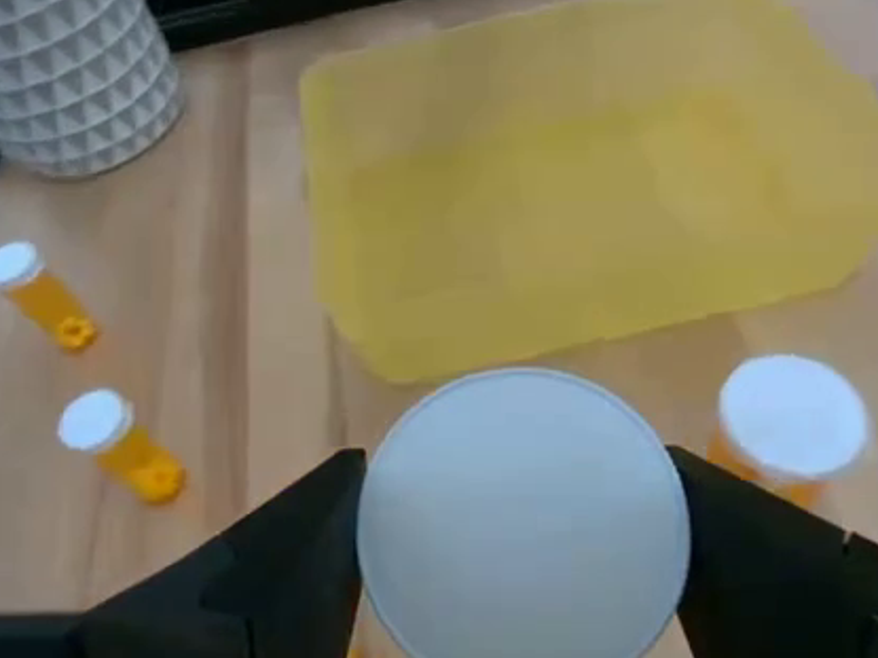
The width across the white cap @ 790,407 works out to 45 millimeters.
